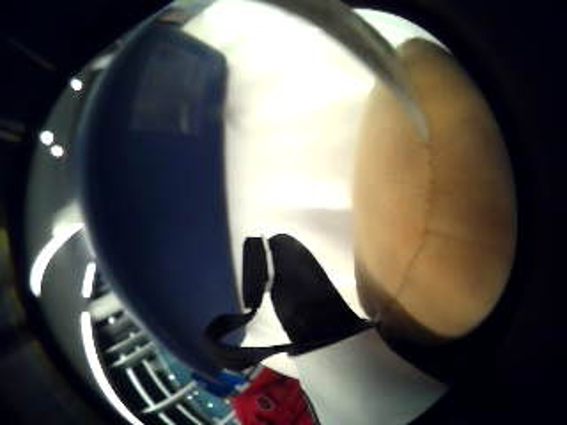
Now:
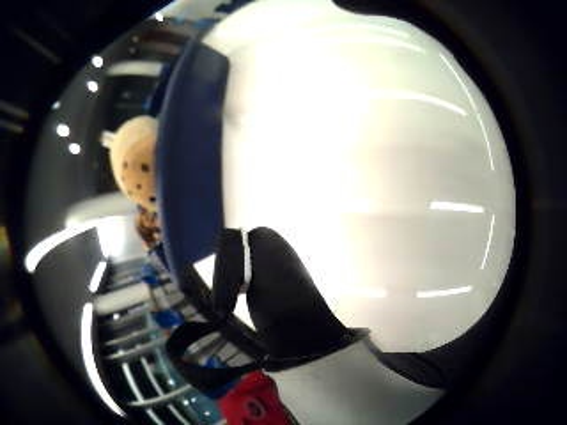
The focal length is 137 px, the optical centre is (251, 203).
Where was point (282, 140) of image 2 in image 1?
[336, 286]
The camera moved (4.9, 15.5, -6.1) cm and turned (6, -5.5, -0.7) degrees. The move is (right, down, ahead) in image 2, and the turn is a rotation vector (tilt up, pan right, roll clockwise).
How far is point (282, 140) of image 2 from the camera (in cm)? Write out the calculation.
In image 1: (336, 286)
Lens distortion: too large to triangulate
Estimated depth ≈ 14.3 cm
